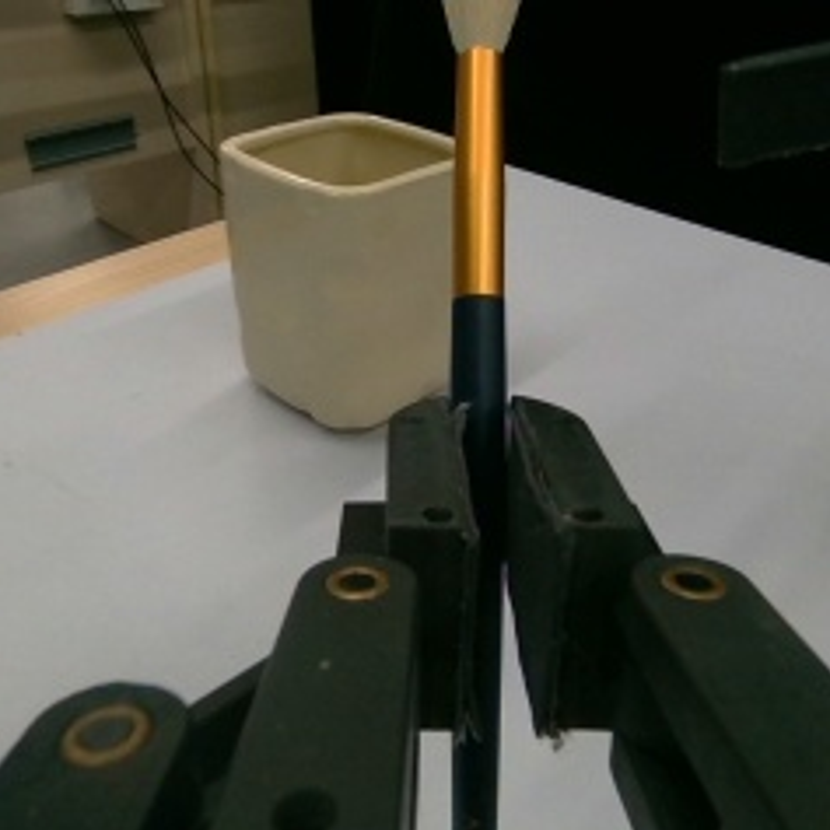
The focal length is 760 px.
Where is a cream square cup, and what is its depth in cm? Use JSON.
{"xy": [355, 358], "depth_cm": 29.4}
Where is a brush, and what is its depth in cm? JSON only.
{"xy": [481, 292], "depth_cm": 9.8}
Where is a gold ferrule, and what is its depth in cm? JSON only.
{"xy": [478, 96], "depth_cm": 10.3}
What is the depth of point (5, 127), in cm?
127.7
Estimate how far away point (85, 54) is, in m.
1.302
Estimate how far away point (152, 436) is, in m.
0.320
